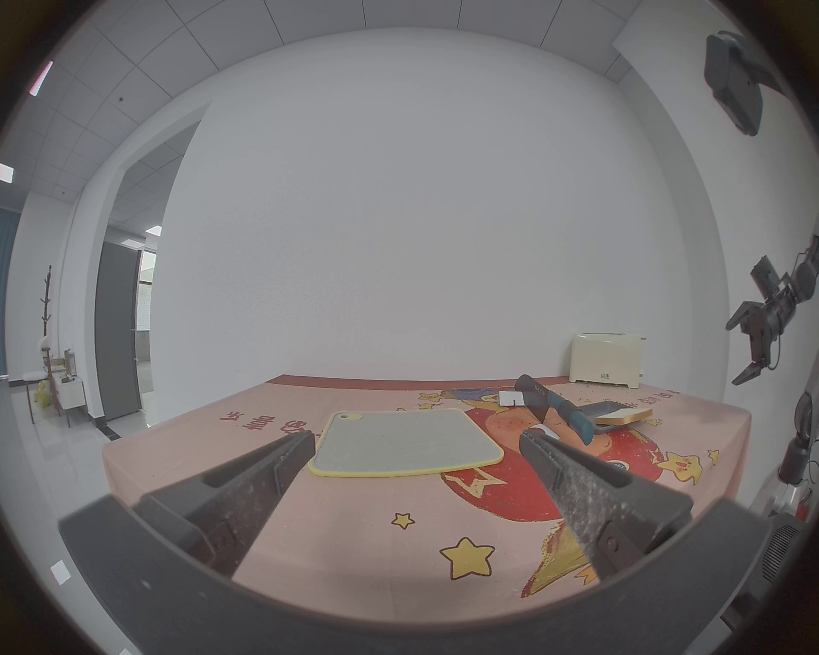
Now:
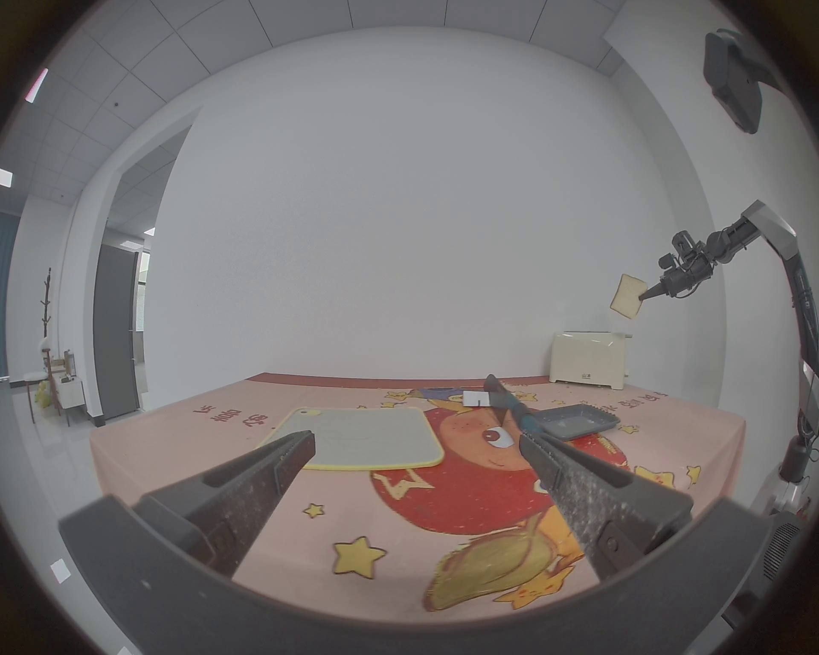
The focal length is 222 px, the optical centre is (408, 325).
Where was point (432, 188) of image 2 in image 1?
[457, 190]
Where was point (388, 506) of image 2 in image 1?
[473, 505]
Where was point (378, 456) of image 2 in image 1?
[441, 458]
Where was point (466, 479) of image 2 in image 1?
[530, 472]
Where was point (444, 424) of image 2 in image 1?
[488, 424]
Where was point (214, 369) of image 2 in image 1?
[229, 371]
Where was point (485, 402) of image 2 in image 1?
[520, 401]
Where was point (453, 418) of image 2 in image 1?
[495, 418]
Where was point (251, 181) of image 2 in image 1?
[268, 178]
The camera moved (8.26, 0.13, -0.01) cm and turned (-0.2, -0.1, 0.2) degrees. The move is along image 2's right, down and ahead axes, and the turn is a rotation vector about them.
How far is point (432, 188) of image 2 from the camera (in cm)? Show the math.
Match in image 1: (457, 190)
Lens distortion: too large to triangulate
Estimated depth ≈ 66.1 cm
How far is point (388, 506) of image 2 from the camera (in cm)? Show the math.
Match in image 1: (473, 505)
Lens distortion: too large to triangulate
Estimated depth ≈ 17.4 cm
